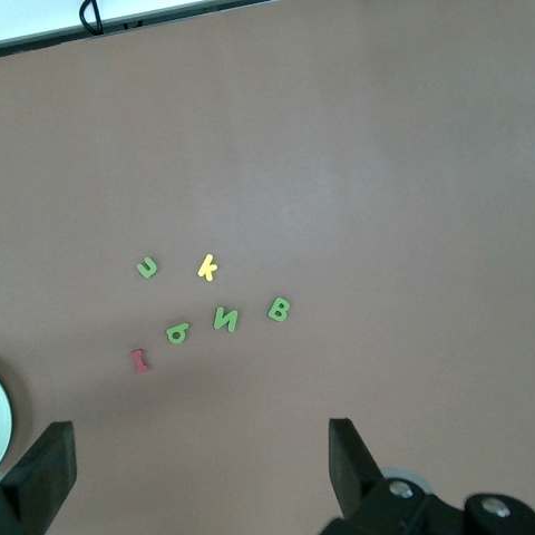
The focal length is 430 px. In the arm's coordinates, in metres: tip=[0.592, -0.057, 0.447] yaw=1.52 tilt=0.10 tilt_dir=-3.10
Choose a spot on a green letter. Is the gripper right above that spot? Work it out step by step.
Green letter: at (222, 318)
Where the gripper would land: (223, 306)
Gap right in the image ≈ -0.001 m
Gap up in the image ≈ -0.016 m
Image right, in the arm's axes = (cos(yaw), sin(yaw)) = (cos(1.52), sin(1.52)) = (0.051, 0.999)
Image up, in the arm's axes = (-sin(yaw), cos(yaw)) = (-0.999, 0.051)
Move = gap right · image right + gap up · image up = -0.001 · (0.051, 0.999) + (-0.016) · (-0.999, 0.051) = (0.016, -0.002) m
Target = tip + move = (0.592, -0.057) + (0.016, -0.002) = (0.608, -0.059) m
Length of the move = √(0.016² + (-0.002)²) = 0.016 m
Lined up (within 0.02 m)? 0.016 < 0.02, so yes
